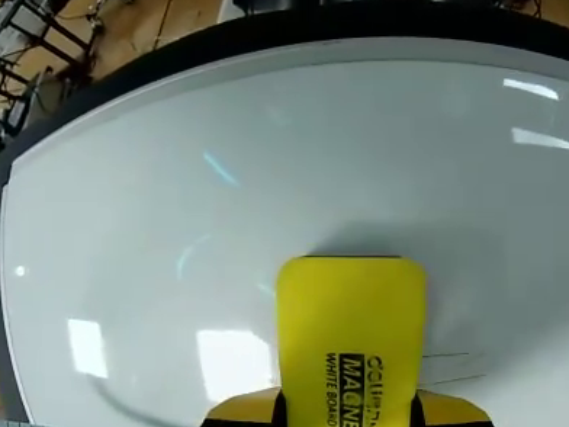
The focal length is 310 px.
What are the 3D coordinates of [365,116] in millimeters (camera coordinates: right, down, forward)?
(34, -44, 128)

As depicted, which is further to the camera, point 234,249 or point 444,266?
point 234,249

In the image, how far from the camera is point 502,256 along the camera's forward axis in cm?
10.3

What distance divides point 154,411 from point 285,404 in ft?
0.345

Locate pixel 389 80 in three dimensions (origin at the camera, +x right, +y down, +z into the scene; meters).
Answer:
(0.045, -0.064, 0.128)

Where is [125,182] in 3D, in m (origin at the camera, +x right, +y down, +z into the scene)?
(-0.095, -0.021, 0.164)

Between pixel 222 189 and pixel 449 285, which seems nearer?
pixel 449 285

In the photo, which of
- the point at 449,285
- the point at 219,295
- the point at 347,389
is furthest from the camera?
the point at 219,295

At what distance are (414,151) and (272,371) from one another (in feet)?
0.377

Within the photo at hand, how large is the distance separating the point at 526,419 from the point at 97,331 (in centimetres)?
24.6

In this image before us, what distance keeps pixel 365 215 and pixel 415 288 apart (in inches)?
1.79

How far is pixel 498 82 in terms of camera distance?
0.113 m

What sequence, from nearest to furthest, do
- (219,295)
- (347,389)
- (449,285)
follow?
(347,389), (449,285), (219,295)

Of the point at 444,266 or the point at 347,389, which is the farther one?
the point at 444,266

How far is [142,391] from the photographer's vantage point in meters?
0.143

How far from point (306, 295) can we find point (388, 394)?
4.1cm

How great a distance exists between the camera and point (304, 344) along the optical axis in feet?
0.289

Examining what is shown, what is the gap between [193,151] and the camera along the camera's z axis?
15.0 centimetres

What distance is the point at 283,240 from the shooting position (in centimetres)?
13.0

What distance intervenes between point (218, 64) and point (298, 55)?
0.046 m

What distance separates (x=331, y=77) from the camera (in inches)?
5.34

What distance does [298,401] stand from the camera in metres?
0.086

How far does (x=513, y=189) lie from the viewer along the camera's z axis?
106 mm
